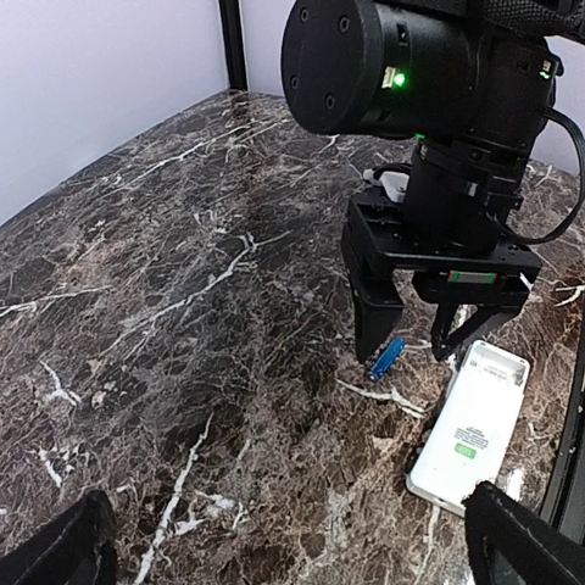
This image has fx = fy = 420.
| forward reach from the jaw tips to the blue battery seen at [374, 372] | 200 millimetres |
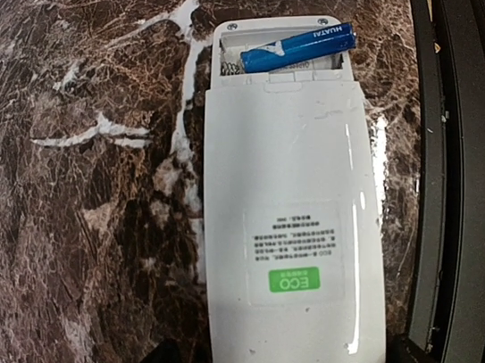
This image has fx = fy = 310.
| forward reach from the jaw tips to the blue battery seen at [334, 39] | 52 millimetres |
